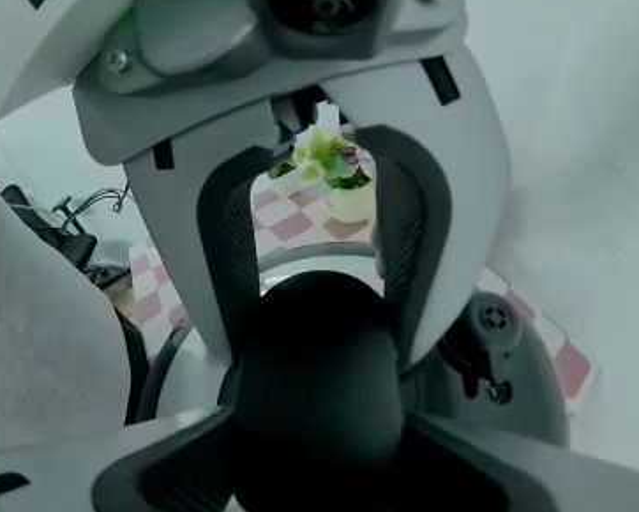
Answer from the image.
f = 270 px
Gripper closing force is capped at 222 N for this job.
Is the point located at (488, 348) set back farther from the camera than the spot at pixel (493, 64)?
Answer: no
How far does the camera sit from the spot at pixel (262, 412)?
Answer: Roughly 7.4 cm.
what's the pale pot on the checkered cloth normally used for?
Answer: holding a plant
What's the depth of the spot at pixel (352, 230) in this frame?
Answer: 53.7 cm or so.
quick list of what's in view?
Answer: Grey gripper parts with black pads, a dark cylindrical object, a potted plant, a pink and white checkered surface, some cables and pale walls.
Camera-to-spot at pixel (108, 129) range?
Answer: Somewhere near 7.3 cm.
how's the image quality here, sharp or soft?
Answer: a bit soft, with a cool greenish tint
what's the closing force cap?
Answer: 222 N
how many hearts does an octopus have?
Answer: three
